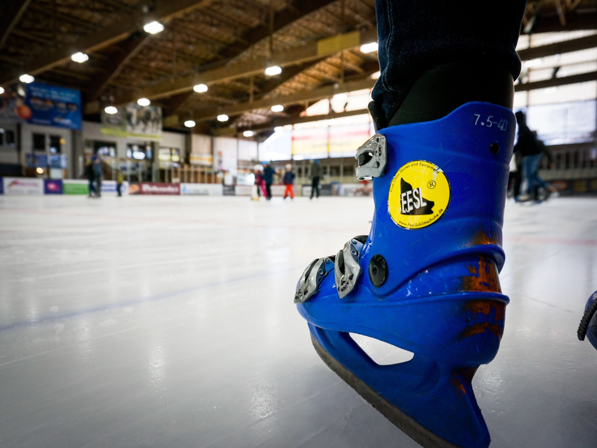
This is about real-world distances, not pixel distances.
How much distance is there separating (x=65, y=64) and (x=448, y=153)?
51.0ft

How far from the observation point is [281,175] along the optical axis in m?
22.2

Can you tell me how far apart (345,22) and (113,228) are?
413 inches

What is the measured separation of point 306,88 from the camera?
17303 mm

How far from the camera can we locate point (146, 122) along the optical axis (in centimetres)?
1520

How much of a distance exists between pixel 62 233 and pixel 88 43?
9166mm

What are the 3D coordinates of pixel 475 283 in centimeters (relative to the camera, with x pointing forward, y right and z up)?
(38, 19, -6)

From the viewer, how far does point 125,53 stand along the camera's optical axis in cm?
1132

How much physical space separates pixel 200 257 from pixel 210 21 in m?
11.5

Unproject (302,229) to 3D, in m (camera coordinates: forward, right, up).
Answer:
(2.56, 0.03, -0.04)

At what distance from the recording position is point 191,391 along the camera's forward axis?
18.2 inches

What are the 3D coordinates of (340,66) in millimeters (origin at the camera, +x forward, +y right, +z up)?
(16166, 1889, 7128)

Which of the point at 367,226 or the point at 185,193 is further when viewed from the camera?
the point at 185,193

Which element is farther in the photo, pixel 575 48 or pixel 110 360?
pixel 575 48

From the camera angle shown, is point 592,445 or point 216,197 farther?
point 216,197

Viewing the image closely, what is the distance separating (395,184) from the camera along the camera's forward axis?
446 millimetres

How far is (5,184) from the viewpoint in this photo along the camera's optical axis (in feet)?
38.7

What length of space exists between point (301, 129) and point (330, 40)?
1369cm

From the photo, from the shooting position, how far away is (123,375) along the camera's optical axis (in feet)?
1.63

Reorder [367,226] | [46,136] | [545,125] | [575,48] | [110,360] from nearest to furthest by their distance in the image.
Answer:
[110,360] → [367,226] → [575,48] → [46,136] → [545,125]

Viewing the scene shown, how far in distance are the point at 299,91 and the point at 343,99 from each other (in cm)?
496

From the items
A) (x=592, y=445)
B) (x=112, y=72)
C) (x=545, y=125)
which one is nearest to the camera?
(x=592, y=445)

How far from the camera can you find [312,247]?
1.72 metres
